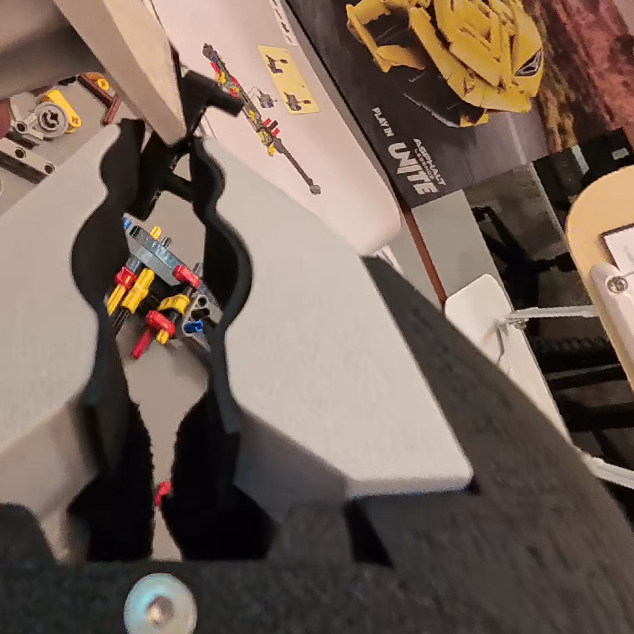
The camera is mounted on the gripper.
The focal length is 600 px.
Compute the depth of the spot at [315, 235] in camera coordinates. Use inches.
4.0 inches
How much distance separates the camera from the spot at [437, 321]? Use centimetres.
9.2 centimetres
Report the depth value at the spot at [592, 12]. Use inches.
18.1 inches
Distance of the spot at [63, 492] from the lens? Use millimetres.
71 millimetres
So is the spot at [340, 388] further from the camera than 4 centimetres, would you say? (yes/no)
yes
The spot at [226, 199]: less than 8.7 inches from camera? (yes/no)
yes
